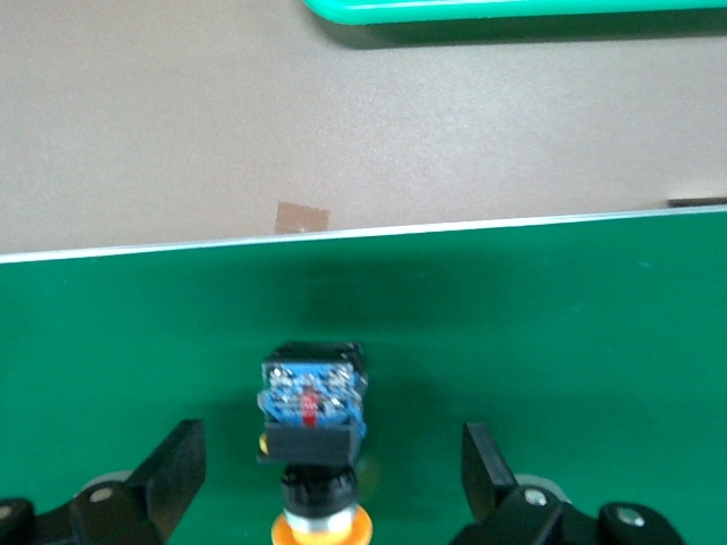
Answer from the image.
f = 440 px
the spot at 460,405 further than 30 cm from cam
Return a boolean.
Answer:
false
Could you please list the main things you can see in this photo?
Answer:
Push-button switch, green mat or board, green plastic item, black gripper fingers, brown tape-like patch
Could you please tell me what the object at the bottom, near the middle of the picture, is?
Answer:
A push-button switch
So how far away from us is the yellow-capped button at 311,437 in this picture? No need to be exact.
Answer:
14 cm
Work out how far the spot at 111,170 is from the camera's viewpoint. No need to be exact.
Answer:
25 cm
Work out how far the spot at 7,214 is from the yellow-capped button at 311,437. No need to be exact.
Answer:
25 cm
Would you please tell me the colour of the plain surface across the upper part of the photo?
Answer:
It is a greyish beige.
